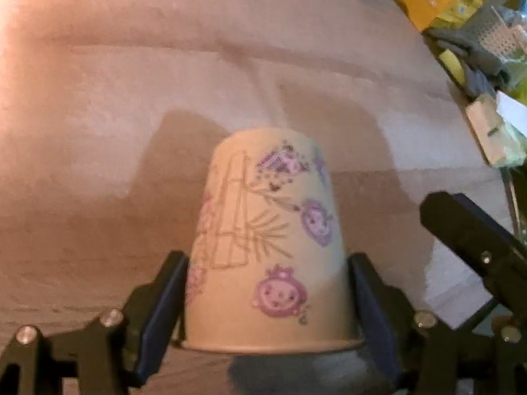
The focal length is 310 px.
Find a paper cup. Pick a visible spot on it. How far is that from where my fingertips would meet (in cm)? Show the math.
Where the fingertips would meet: at (264, 263), depth ≈ 13.1 cm
Paper cup: at (268, 286), depth ≈ 8.3 cm
Ahead = object depth − fingertip depth = 8.3 − 13.1 = -4.8 cm
Right of the fingertips ≈ 0.1 cm
Down from the fingertips ≈ -0.6 cm
Straight-line distance = √(ahead² + right² + down²) = √((-4.8)² + 0.1² + (-0.6)²) = 4.8 cm
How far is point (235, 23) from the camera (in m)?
0.226
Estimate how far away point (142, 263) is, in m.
0.136
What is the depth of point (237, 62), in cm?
21.0
